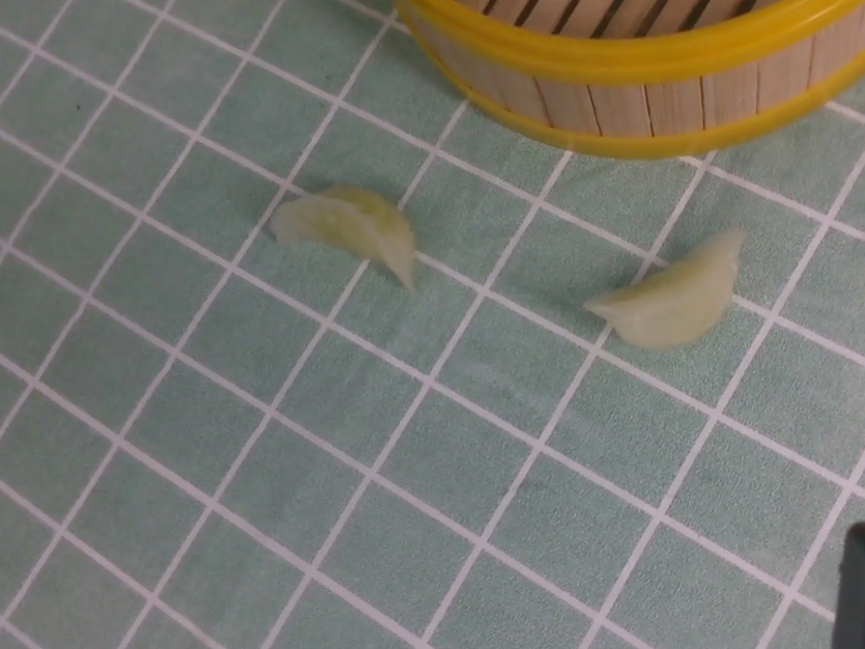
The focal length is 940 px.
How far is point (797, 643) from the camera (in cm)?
29.8
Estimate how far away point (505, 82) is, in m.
0.322
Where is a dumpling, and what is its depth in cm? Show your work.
Pixel: (663, 312)
Endpoints: (664, 268), (700, 337)
Size in the image = sqrt((700 - 664)^2 + (337 - 268)^2) = 78 px
Real size ≈ 2.6 cm
Depth = focal length * real size / size in the image = 940 * 2.6 / 78 = 31.3 cm
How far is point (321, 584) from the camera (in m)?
0.337
